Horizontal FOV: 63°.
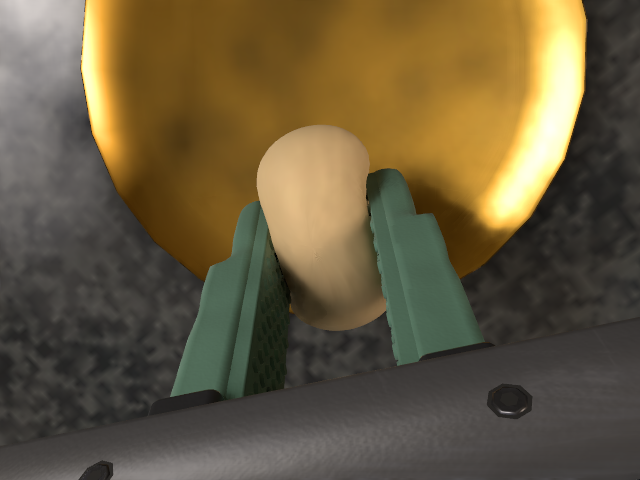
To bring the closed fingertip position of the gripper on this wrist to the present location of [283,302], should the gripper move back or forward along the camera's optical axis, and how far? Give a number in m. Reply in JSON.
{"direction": "back", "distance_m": 0.022}

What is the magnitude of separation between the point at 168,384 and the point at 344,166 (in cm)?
13.9

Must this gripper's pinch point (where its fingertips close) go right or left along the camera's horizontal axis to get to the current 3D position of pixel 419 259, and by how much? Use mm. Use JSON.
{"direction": "right", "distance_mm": 18}

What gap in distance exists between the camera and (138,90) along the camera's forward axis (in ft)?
0.619

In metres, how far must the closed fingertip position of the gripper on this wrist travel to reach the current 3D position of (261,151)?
0.051

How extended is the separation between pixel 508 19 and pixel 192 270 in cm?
14.1

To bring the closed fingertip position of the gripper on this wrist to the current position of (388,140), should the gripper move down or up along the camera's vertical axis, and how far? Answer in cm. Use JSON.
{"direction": "up", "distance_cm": 2.8}

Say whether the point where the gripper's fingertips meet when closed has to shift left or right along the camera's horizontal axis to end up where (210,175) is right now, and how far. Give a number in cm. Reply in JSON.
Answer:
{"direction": "left", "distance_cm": 4.3}

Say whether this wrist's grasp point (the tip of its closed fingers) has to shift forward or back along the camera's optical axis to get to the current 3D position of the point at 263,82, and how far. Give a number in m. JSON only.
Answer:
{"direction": "forward", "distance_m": 0.032}

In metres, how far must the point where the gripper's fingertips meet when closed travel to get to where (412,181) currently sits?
0.050

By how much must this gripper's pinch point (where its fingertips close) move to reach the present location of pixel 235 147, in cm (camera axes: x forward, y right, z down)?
(3.8, -3.3, -2.7)

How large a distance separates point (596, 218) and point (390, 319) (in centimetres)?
13.0

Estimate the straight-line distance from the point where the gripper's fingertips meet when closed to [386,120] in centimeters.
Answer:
5.2

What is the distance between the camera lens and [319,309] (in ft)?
0.433

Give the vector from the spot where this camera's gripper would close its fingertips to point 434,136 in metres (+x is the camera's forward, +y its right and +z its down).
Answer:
(0.032, 0.039, -0.029)

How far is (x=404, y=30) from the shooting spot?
0.177 metres

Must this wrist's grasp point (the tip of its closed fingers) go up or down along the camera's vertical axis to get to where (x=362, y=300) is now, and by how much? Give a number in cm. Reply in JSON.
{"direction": "down", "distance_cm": 2.3}

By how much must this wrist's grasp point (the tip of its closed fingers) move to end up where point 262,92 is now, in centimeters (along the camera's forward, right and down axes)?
(3.3, -2.3, -4.5)

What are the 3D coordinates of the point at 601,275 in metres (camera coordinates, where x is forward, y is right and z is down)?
(0.193, 0.105, 0.013)

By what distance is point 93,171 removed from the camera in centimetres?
20.0
